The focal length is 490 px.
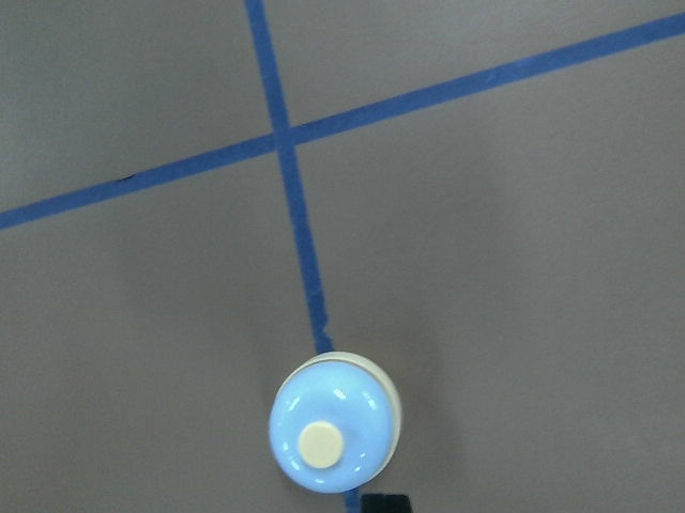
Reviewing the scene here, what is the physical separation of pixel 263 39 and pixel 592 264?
8.14 inches

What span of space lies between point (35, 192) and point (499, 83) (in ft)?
0.887

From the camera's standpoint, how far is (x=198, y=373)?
27.2 cm

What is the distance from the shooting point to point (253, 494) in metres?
0.264

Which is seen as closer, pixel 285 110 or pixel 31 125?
pixel 285 110

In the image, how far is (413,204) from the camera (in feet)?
0.833

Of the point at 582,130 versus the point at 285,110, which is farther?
the point at 285,110

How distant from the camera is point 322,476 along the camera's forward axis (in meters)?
0.214

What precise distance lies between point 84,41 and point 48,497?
269 mm

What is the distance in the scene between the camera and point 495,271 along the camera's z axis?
0.246 m

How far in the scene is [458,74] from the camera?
0.252 metres

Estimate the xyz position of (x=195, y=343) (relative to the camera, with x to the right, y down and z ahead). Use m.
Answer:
(-0.081, 0.049, 0.273)

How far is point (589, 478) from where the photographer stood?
0.235m

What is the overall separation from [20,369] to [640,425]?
33.8 cm

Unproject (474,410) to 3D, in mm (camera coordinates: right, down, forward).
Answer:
(66, 78, 246)

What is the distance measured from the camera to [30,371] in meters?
0.292

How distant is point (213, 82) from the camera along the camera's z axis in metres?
0.274

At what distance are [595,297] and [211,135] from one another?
0.709 feet

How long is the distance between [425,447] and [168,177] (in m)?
0.200

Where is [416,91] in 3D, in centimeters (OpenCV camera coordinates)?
(3.8, -8.4, 25.4)

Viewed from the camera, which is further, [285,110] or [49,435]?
[49,435]
